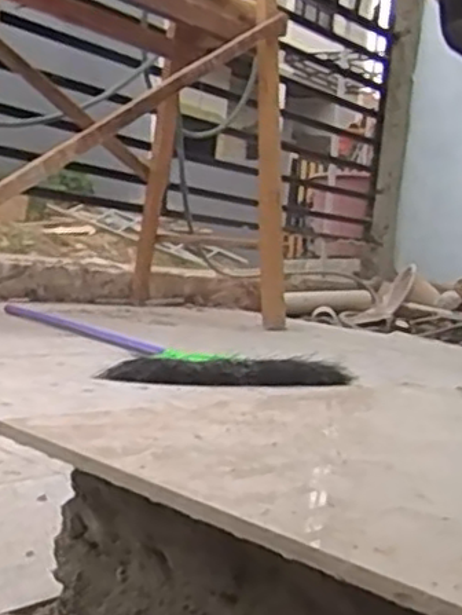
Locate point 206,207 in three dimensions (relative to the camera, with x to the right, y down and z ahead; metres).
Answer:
(-0.070, -0.314, 2.535)

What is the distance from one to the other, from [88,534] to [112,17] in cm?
210.7

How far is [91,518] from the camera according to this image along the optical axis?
0.40 m

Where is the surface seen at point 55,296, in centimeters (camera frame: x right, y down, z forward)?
(-49.2, -2.9, 233.2)

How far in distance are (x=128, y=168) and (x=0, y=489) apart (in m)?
1.76

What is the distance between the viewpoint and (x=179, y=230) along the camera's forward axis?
262.6 centimetres

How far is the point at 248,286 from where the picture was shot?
2797mm

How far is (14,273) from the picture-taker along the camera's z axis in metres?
2.25

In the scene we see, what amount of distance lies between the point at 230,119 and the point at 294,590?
2.53 metres

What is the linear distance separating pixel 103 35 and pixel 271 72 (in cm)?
48.5

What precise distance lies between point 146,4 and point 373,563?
1880 mm

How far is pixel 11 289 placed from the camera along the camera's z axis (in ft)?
7.31

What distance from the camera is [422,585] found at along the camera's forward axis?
0.25m

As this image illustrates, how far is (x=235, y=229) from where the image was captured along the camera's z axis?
255.9cm

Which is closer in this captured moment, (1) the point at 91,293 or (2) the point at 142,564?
(2) the point at 142,564

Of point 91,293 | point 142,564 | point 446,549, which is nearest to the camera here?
point 446,549

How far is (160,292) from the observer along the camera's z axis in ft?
8.76

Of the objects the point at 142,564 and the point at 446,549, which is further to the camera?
the point at 142,564

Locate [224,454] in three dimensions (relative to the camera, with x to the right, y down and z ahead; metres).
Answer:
(-0.002, 0.073, 0.396)

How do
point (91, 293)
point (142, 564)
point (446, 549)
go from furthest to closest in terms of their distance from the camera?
1. point (91, 293)
2. point (142, 564)
3. point (446, 549)

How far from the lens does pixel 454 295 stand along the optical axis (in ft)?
9.40

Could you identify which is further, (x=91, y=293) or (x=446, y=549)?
(x=91, y=293)

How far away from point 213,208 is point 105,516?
215.5 centimetres
